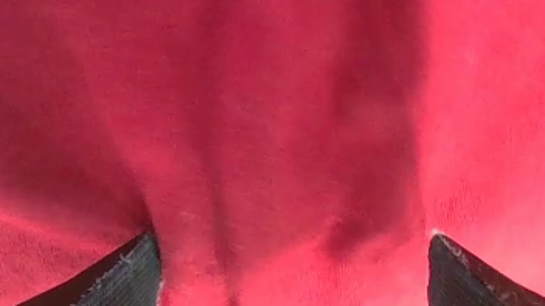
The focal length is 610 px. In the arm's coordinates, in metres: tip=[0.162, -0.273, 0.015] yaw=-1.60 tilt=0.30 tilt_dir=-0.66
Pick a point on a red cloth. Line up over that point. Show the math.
Red cloth: at (294, 33)
Going straight down, the gripper lands at: (289, 246)
Gap right in the picture ≈ 0.001 m
Gap up in the picture ≈ 0.054 m
Picture right, in the arm's axes = (cos(yaw), sin(yaw)) = (cos(-1.60), sin(-1.60)) = (-0.029, -1.000)
Picture up, in the arm's axes = (-sin(yaw), cos(yaw)) = (1.000, -0.029)
Move = gap right × picture right + gap up × picture up = 0.001 × (-0.029, -1.000) + 0.054 × (1.000, -0.029) = (0.054, -0.003) m
Goal = tip + move = (0.162, -0.273) + (0.054, -0.003) = (0.216, -0.276) m
Distance to move = √(0.054² + (-0.003)²) = 0.054 m
Lined up before the move (within 0.02 m)? 0.054 ≥ 0.02, so no
